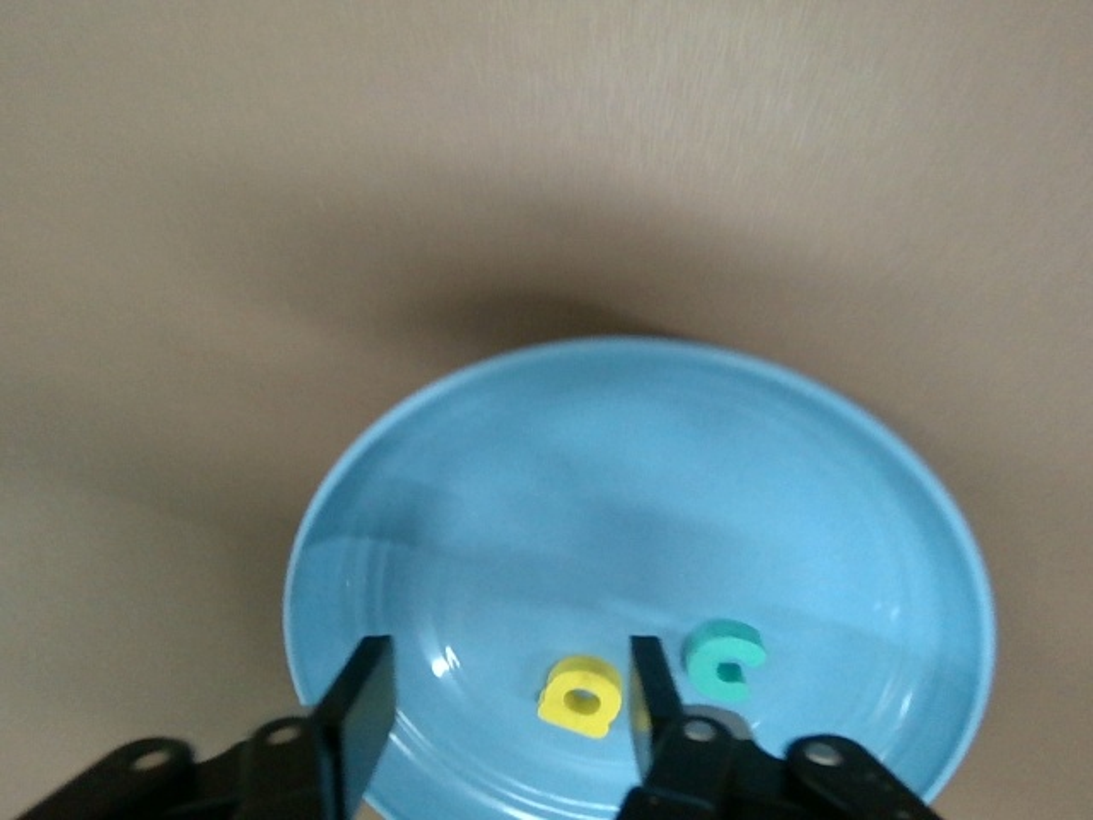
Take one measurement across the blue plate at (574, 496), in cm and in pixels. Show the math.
True span ~ 18.4 cm
Edge pixels: (285, 596), (977, 556)
Span in the image = sqrt((977 - 285)**2 + (596 - 556)**2) = 693 px
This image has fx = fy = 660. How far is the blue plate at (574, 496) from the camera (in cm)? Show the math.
Depth = focal length * true span / span in the image = 660 * 18.4 / 693 = 17.5 cm
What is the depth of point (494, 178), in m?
0.17
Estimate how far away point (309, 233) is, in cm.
17.8
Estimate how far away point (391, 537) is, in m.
0.20
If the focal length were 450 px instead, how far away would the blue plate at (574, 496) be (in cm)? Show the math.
Depth = focal length * true span / span in the image = 450 * 18.4 / 693 = 11.9 cm
